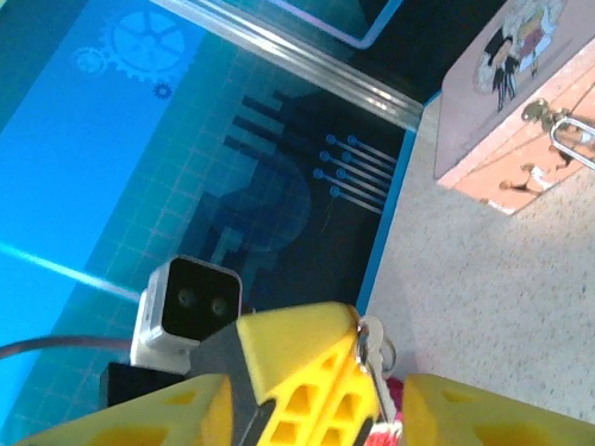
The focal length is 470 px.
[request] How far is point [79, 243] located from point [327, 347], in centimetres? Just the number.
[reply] 63
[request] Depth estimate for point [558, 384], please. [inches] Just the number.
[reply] 13
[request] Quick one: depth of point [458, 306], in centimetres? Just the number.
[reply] 48
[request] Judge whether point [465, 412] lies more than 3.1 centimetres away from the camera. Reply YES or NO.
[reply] YES
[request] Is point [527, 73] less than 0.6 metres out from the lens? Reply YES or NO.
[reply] YES
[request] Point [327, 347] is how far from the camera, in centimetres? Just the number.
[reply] 14
